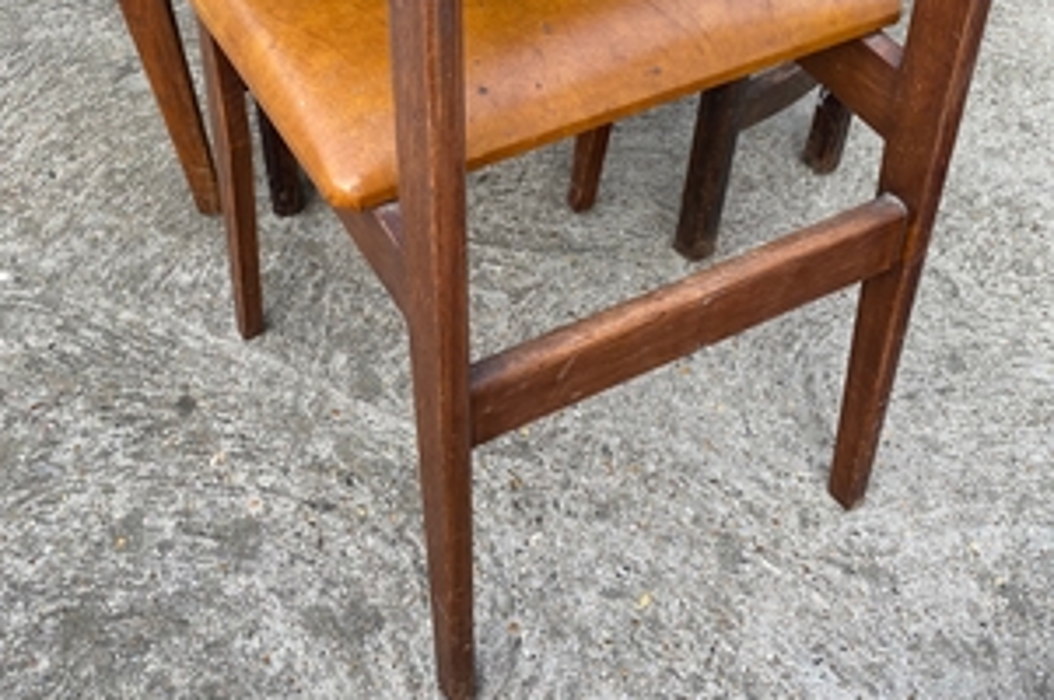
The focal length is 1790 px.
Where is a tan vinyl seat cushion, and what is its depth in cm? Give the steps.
Position in the image: (509, 19)
Edges: (201, 19), (894, 19)
Size in pixels = 894 - 201 = 693 px
Physical size ≈ 49.7 cm
Depth = focal length · physical size / size in pixels = 1790 · 49.7 / 693 = 128.4 cm
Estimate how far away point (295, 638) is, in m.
1.42
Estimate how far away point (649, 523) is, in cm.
150.5
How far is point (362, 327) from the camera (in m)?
1.69
